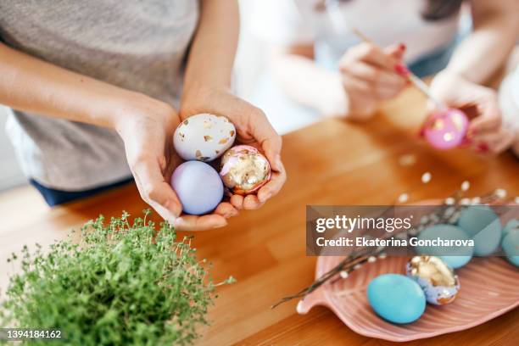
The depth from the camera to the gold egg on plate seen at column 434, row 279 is 56 cm.
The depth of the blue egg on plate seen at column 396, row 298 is 54 cm.
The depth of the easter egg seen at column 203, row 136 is 57 cm.
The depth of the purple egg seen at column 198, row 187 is 54 cm.
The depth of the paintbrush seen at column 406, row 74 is 72 cm.
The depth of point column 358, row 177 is 69 cm.
